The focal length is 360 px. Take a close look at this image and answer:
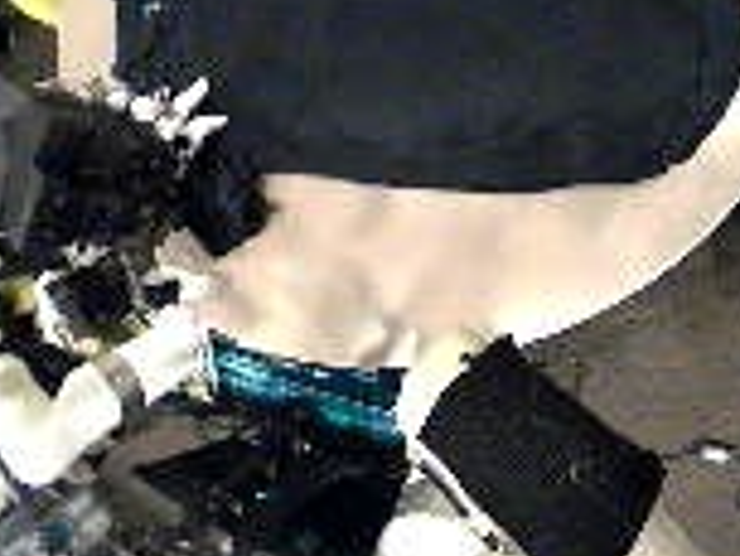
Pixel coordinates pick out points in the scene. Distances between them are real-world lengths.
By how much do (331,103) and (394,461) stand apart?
16.91 inches

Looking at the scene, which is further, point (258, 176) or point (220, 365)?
point (220, 365)

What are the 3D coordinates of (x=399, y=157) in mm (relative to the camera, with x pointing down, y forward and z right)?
(-96, 283, 23)

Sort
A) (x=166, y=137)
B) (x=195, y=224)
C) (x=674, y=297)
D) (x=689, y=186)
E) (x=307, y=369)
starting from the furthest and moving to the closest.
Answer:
(x=674, y=297) > (x=307, y=369) > (x=195, y=224) > (x=166, y=137) > (x=689, y=186)

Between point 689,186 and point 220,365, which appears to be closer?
point 689,186

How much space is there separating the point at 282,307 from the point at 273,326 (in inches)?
1.18

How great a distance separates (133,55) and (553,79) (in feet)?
1.46

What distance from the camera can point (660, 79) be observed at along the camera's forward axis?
191mm

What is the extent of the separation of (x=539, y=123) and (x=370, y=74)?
134mm

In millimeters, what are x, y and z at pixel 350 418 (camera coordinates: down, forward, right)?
(188, 467, -26)

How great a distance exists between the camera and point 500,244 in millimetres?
271

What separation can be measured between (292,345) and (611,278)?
0.31 metres

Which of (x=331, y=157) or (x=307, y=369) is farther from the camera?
(x=307, y=369)

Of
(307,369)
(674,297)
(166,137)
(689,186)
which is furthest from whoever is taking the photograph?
(674,297)

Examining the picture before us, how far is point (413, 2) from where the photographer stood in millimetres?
244

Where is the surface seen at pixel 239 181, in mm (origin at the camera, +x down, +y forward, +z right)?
(-94, 334, -124)

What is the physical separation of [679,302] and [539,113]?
3.098ft

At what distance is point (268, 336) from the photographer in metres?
0.40

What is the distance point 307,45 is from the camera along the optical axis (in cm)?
28.5

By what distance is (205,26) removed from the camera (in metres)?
0.31

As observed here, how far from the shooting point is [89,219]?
0.21 metres

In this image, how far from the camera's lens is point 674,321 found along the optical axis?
0.82m

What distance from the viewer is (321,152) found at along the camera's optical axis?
12.12 inches
